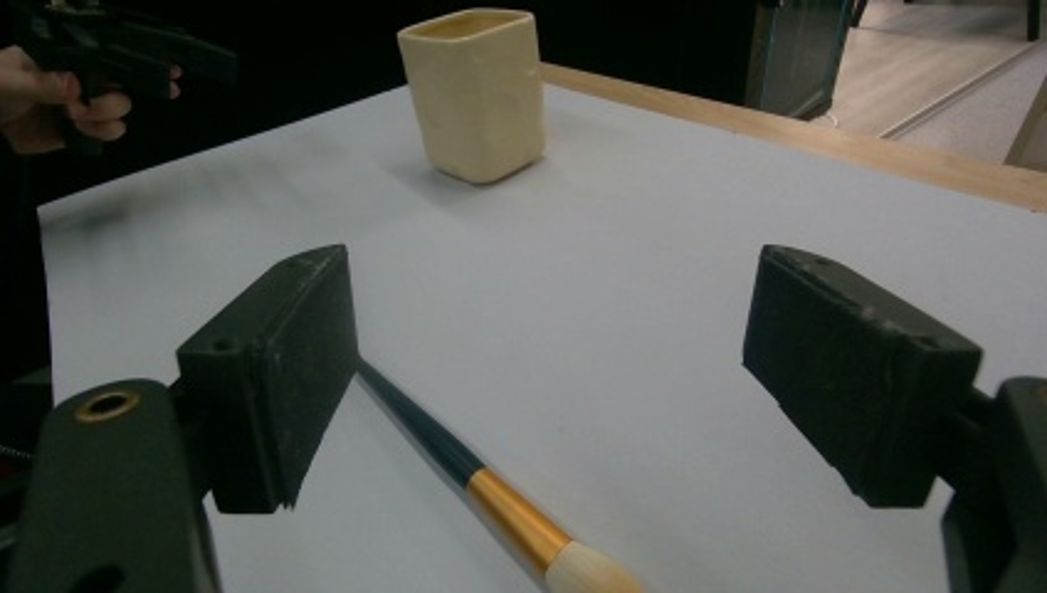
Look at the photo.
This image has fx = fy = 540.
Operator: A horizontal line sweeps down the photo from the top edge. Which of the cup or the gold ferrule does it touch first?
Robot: the cup
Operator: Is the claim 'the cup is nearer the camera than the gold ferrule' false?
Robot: yes
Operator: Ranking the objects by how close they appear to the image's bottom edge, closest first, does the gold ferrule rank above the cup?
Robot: yes
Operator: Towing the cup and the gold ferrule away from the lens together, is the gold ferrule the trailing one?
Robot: yes
